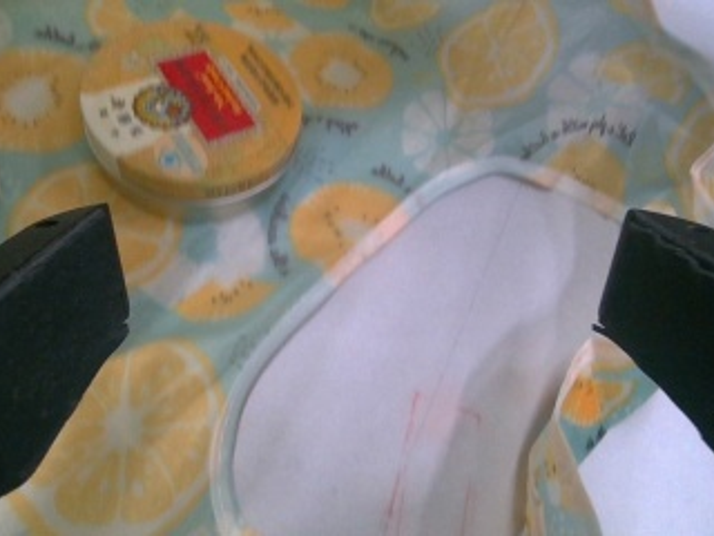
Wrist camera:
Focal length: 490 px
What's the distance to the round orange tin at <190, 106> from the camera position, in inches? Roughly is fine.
6 in, roughly.

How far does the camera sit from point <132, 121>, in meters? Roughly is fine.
0.14 m or so.

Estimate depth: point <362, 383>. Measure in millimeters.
152 mm.

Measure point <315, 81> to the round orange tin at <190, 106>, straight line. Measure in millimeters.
That's roughly 63 mm.

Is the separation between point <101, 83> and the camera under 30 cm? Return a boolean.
True

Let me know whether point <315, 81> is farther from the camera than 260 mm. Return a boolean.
False

